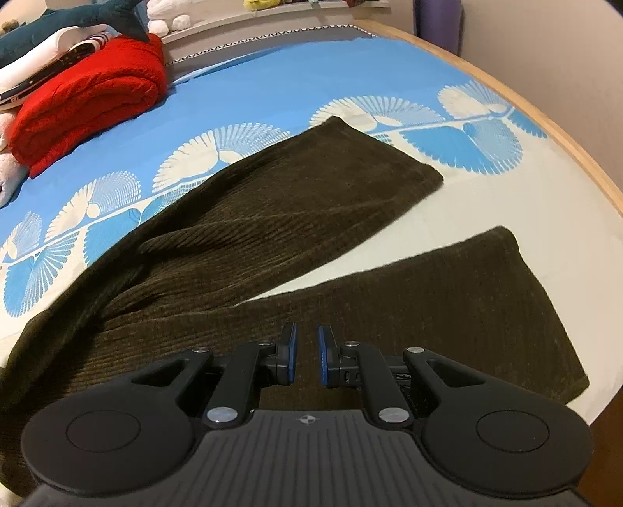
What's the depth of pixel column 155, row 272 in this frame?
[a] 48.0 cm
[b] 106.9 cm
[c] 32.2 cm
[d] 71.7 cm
[c] 32.2 cm
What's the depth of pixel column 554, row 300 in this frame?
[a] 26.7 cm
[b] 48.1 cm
[a] 26.7 cm
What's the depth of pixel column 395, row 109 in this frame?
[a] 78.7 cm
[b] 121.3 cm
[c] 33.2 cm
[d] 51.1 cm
[d] 51.1 cm
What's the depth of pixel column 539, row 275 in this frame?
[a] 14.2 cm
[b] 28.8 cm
[b] 28.8 cm
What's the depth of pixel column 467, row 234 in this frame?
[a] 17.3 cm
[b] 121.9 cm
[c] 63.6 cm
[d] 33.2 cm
[d] 33.2 cm
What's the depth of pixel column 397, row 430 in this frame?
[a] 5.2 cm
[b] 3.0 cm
[a] 5.2 cm
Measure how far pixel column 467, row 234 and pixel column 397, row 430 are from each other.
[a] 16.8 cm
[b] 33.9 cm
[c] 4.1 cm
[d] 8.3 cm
[b] 33.9 cm
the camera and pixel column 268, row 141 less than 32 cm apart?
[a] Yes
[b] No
[b] No
